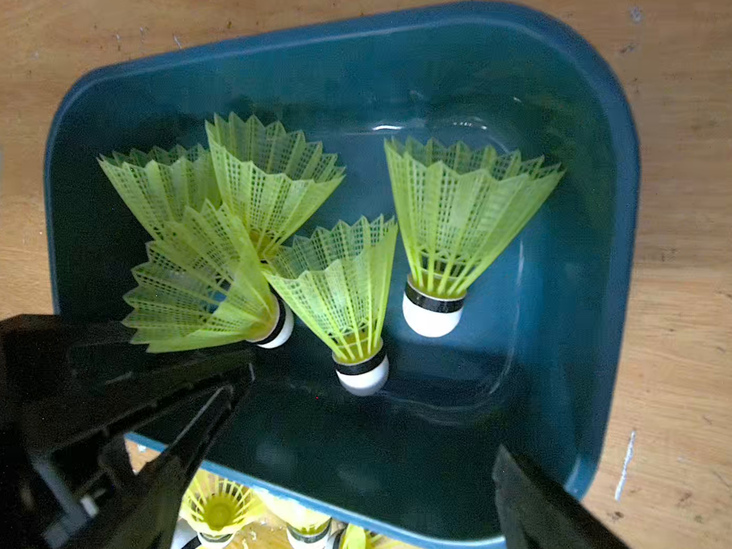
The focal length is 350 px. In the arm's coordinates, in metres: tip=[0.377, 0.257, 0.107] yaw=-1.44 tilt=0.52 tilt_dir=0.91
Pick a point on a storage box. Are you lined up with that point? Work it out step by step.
Storage box: pixel (605, 287)
Where the gripper would land: (392, 368)
Offset right in the picture ≈ 0.068 m
Offset up in the picture ≈ 0.047 m
Picture right, in the arm's axes = (cos(yaw), sin(yaw)) = (cos(-1.44), sin(-1.44)) = (0.130, -0.991)
Picture up, in the arm's axes = (-sin(yaw), cos(yaw)) = (0.991, 0.130)
Move = offset right * picture right + offset up * picture up = 0.068 * (0.130, -0.991) + 0.047 * (0.991, 0.130) = (0.055, -0.061) m
New position = tip + move = (0.377, 0.257) + (0.055, -0.061) = (0.432, 0.196) m
Distance to move = sqrt(0.055^2 + (-0.061)^2) = 0.082 m
Lined up (within 0.02 m)? 0.082 >= 0.02, so no
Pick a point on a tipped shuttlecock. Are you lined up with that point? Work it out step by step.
Tipped shuttlecock: pixel (201, 297)
Where the gripper would land: (392, 368)
Offset right in the picture ≈ -0.085 m
Offset up in the picture ≈ 0.031 m
Picture right, in the arm's axes = (cos(yaw), sin(yaw)) = (cos(-1.44), sin(-1.44)) = (0.130, -0.991)
Picture up, in the arm's axes = (-sin(yaw), cos(yaw)) = (0.991, 0.130)
Move = offset right * picture right + offset up * picture up = -0.085 * (0.130, -0.991) + 0.031 * (0.991, 0.130) = (0.020, 0.088) m
New position = tip + move = (0.377, 0.257) + (0.020, 0.088) = (0.397, 0.345) m
Distance to move = sqrt(0.020^2 + 0.088^2) = 0.090 m
Lined up (within 0.02 m)? 0.090 >= 0.02, so no
